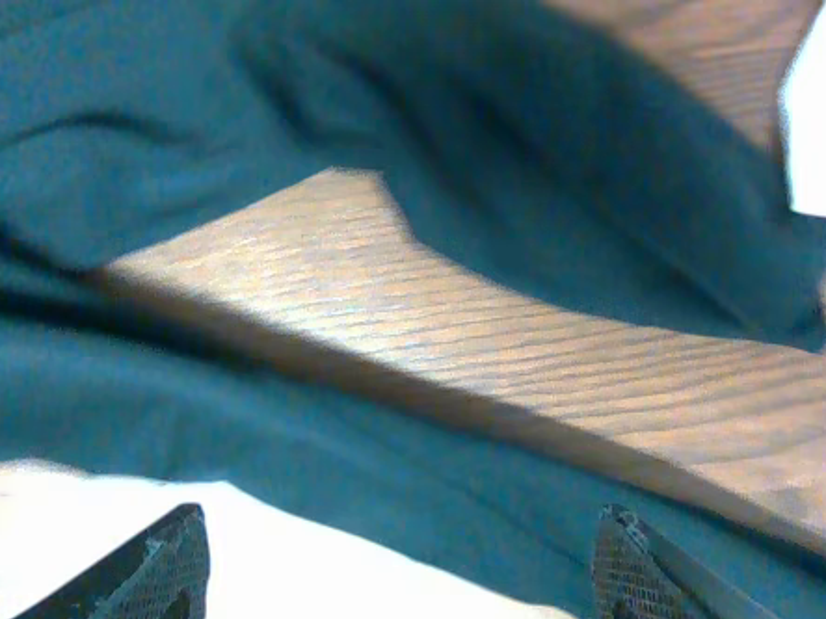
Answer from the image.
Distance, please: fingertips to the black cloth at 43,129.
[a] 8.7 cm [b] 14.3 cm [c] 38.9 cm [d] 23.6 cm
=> [d]
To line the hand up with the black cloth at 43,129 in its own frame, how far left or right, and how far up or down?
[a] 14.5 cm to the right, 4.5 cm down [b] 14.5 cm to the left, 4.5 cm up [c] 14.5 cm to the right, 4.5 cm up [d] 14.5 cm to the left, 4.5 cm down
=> [b]
